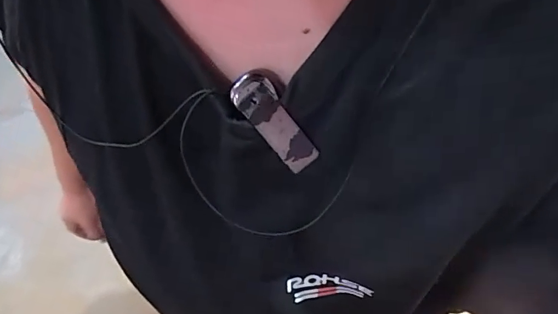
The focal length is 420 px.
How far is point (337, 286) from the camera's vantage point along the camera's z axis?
0.314 meters

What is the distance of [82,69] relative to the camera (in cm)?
25.6

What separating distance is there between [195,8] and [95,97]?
0.302 feet

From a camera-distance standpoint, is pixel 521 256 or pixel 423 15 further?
pixel 521 256

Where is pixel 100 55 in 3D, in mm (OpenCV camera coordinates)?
(-102, -58, 242)

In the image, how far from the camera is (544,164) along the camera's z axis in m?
0.182

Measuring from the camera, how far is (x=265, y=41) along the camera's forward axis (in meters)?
0.210

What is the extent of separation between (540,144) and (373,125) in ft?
0.230

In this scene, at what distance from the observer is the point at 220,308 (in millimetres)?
326

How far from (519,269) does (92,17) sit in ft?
0.854

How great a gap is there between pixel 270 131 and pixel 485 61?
0.100 meters

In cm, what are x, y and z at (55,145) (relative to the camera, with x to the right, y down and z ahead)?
(-31.9, -1.7, 60.4)

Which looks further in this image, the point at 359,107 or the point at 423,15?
the point at 359,107

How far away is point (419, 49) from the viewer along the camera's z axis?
0.586 feet

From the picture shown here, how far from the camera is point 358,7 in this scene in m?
0.182

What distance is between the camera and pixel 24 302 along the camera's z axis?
1.427 metres

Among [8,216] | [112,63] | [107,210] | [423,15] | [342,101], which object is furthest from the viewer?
[8,216]

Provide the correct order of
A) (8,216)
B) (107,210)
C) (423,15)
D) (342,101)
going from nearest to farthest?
(423,15)
(342,101)
(107,210)
(8,216)

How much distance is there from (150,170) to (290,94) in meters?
0.117

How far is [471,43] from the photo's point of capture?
17.3 centimetres

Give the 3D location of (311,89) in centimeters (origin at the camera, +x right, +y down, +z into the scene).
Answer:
(1.5, -3.2, 20.1)

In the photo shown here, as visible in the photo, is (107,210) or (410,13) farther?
(107,210)

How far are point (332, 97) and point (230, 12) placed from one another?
2.61 inches
